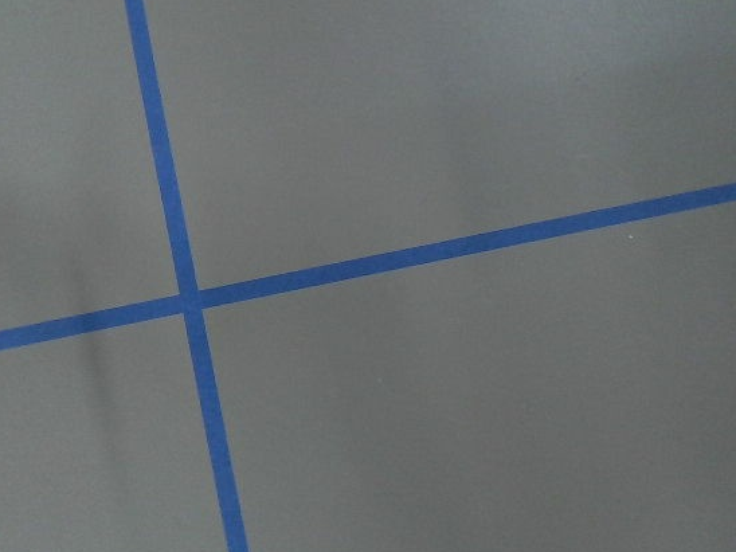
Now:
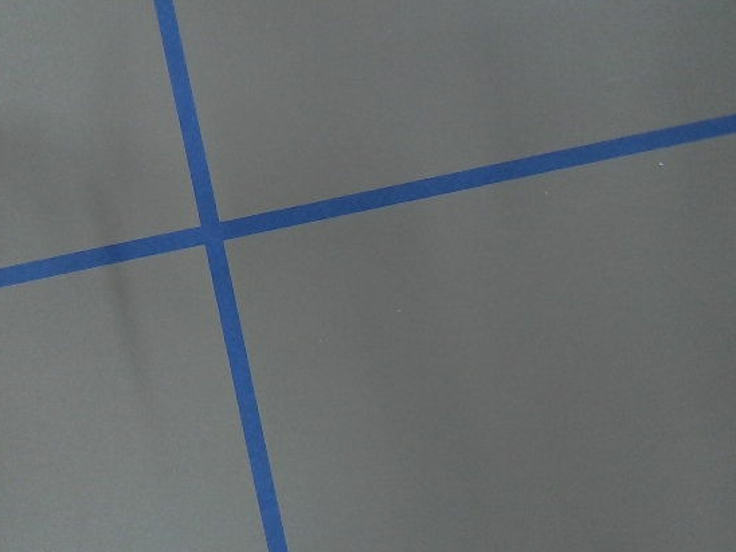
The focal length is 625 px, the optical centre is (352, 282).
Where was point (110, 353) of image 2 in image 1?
[82, 426]
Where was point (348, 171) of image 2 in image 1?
[328, 241]
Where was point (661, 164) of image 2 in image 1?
[628, 237]
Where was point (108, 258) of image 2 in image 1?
[83, 327]
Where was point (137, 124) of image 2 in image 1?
[118, 193]
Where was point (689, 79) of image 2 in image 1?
[651, 158]
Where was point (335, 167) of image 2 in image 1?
[314, 237]
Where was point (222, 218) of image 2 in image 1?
[201, 286]
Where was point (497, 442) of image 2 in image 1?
[478, 514]
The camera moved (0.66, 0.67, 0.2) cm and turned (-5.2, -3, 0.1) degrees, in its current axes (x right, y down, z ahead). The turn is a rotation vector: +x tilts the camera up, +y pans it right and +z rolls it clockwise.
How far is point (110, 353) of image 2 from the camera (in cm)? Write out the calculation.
Match in image 1: (82, 426)
Lens distortion: small
Without the rotation = (82, 426) rotated by (5.2, 3, -0.1) degrees = (124, 365)
Shift in x = 124 − 110 = 14 px
Pixels from centre = 124 − 352 = -228 px
Depth = (focal length × move right − pixels from centre × move ahead) ÷ shift = (625 × 0.66 − (-228) × 0.2) ÷ 14 = (412.5 − (-45.6)) ÷ 14 = 458.1 ÷ 14 = 32.7 cm
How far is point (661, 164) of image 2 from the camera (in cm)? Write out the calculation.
Match in image 1: (628, 237)
Lens distortion: small
Without the rotation = (628, 237) rotated by (5.2, 3, -0.1) degrees = (671, 177)
Shift in y = 177 − 164 = 13 px
Pixels from centre = 177 − 282 = -105 px
Depth = (focal length × move down − pixels from centre × move ahead) ÷ shift = (625 × 0.67 − (-105) × 0.2) ÷ 13 = (418.75 − (-21)) ÷ 13 = 439.75 ÷ 13 = 33.8 cm
